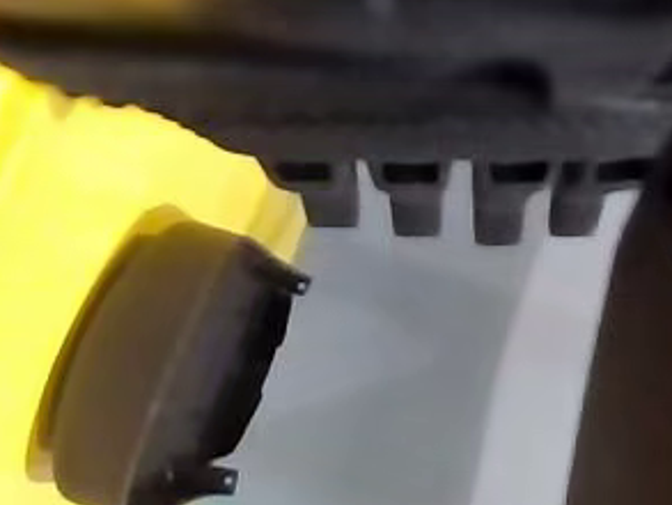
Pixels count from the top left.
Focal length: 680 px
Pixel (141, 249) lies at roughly 12 in from the camera.
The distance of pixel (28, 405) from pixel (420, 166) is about 10 in.
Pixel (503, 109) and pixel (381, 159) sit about 1 in from each other.
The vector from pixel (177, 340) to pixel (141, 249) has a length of 2 in.
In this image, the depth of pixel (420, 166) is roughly 4 in.
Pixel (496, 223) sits 5 in from the camera.
